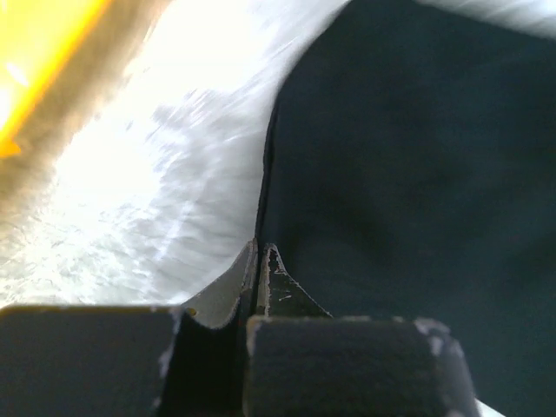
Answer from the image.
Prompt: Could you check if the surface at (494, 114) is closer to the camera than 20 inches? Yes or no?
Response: yes

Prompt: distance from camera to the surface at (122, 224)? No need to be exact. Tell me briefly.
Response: The distance between the lens and the surface at (122, 224) is 8 inches.

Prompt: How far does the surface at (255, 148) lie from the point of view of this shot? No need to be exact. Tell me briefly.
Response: Relative to the camera, the surface at (255, 148) sits at a depth of 8 inches.

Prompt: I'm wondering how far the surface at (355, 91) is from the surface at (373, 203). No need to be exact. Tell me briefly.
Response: Taking depth into account, the surface at (373, 203) and the surface at (355, 91) are 3 inches apart.

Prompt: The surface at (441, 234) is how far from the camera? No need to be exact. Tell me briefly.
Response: In this image, the depth of the surface at (441, 234) is roughly 9 inches.

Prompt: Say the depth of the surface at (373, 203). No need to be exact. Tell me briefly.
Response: Measured from the camera, the surface at (373, 203) is 8 inches away.

